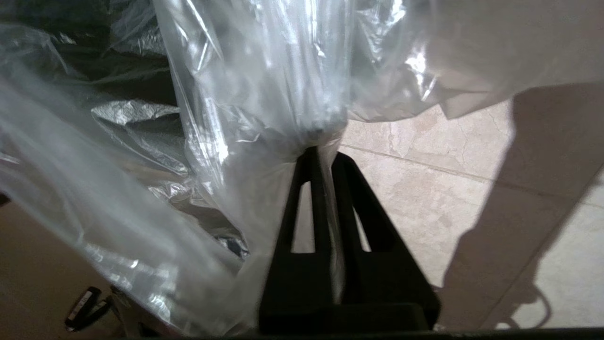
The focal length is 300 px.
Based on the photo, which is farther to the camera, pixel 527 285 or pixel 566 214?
pixel 527 285

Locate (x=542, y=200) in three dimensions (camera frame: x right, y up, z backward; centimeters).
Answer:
(28.9, -3.6, -36.0)

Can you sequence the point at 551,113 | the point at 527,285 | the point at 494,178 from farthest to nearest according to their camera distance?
1. the point at 527,285
2. the point at 494,178
3. the point at 551,113

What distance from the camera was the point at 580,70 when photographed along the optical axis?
277 mm

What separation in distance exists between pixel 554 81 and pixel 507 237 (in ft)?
0.712

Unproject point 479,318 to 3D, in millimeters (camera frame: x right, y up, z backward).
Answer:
(309, -257, -524)

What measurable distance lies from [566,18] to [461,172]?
0.602ft

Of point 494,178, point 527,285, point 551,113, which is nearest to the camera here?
point 551,113

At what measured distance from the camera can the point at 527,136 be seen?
32.7cm

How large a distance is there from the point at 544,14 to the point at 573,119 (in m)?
0.113

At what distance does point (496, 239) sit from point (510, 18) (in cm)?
29.2

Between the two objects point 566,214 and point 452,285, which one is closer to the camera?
point 566,214

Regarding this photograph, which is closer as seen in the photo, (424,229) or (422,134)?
(422,134)

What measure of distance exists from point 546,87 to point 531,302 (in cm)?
34.3

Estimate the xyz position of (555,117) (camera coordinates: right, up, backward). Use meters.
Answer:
(0.258, 0.054, -0.306)

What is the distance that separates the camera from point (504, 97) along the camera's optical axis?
31.5cm

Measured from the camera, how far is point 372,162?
1.416 feet

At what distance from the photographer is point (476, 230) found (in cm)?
42.4

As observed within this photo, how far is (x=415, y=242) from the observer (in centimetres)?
48.2

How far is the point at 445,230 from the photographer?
0.446 metres

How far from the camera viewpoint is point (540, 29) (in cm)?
25.8

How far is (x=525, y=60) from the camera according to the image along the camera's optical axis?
0.268 m

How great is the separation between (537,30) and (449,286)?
40.4 centimetres
